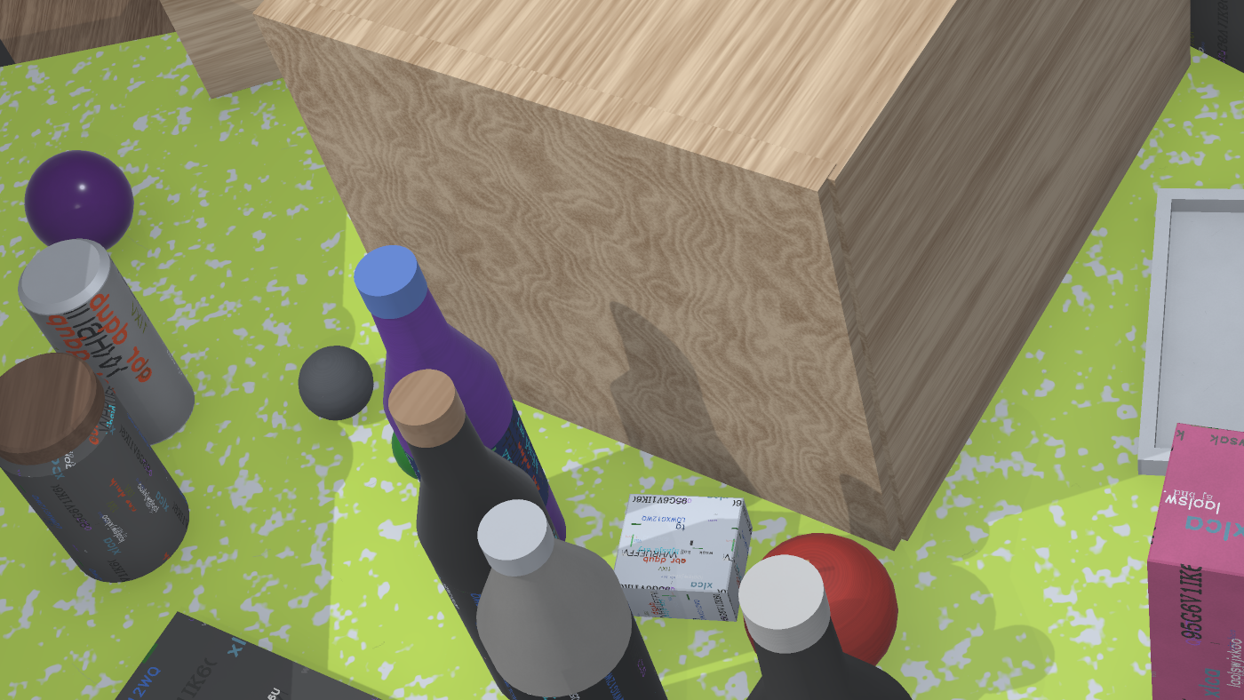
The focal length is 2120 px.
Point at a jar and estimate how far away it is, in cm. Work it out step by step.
Position in the image: (88, 469)
Edges: (13, 366), (153, 569)
Span in the image = √((153 − 13)² + (569 − 366)²) = 247 px
Physical span ≈ 14.0 cm
Distance from the camera = focal length × physical span / span in the image = 2120 × 14.0 / 247 = 120.2 cm
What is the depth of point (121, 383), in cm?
119.2
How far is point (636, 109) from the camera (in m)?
0.93
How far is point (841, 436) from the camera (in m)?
1.03
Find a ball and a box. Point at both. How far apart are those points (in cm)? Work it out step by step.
Ball: pixel (336, 383), depth ≈ 119.2 cm
Box: pixel (683, 556), depth ≈ 108.1 cm
Difference across the image ≈ 21.0 cm
Depth difference = 119.2 − 108.1 = 11.1 cm
Straight-line distance = √(difference across the image² + depth difference²) = √(21.0² + 11.1²) = 23.8 cm
